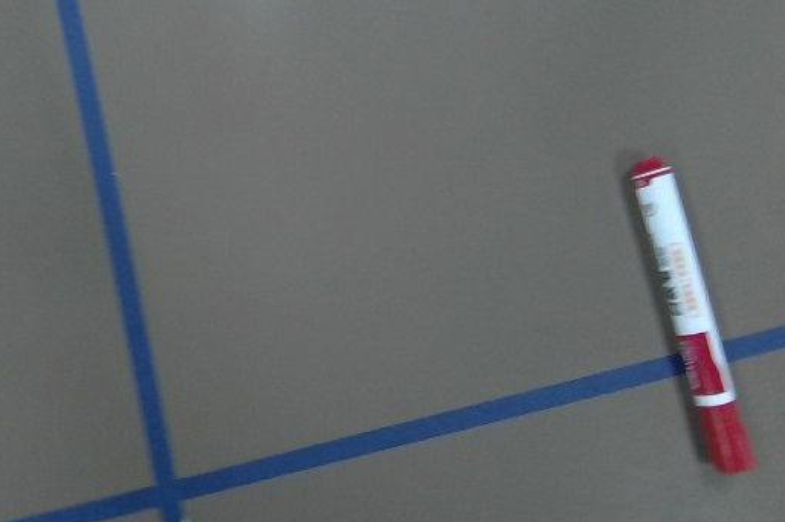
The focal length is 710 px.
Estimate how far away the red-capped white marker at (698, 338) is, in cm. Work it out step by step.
True span ≈ 14.4 cm
Endpoints: (647, 159), (736, 471)
Span in the image = √((736 − 647)² + (471 − 159)²) = 324 px
Depth = focal length × true span / span in the image = 710 × 14.4 / 324 = 31.6 cm
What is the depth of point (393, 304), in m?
0.323
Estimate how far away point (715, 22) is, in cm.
33.2
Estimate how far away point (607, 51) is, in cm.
33.0
